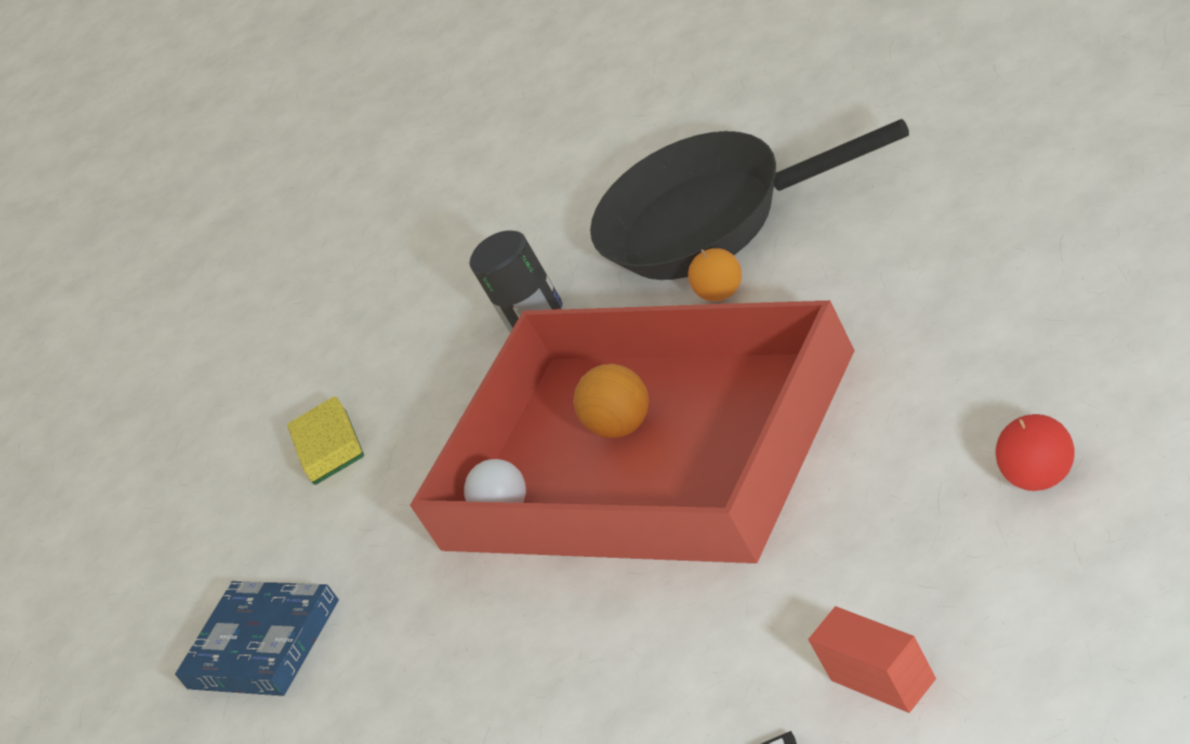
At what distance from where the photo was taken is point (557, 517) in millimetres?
2379

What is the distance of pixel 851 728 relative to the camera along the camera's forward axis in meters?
2.087

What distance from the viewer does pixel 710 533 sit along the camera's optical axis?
2.289 meters

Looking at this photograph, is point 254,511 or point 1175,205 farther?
point 254,511

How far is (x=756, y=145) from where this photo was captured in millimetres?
2764

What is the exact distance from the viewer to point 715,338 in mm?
2538

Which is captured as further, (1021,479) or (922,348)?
(922,348)

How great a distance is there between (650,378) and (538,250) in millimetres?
355

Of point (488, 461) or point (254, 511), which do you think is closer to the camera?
point (488, 461)

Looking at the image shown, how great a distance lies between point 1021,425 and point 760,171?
0.687 metres

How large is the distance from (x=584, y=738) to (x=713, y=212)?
0.782 m

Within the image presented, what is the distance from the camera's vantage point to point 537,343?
8.737 ft

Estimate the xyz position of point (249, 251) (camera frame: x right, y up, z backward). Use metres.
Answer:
(-0.475, 0.166, -3.173)

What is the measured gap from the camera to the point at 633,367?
2.609 m

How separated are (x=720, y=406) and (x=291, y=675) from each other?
543 millimetres

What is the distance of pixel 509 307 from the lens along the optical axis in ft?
8.908

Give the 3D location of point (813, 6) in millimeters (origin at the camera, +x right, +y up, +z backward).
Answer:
(286, 478, -3013)
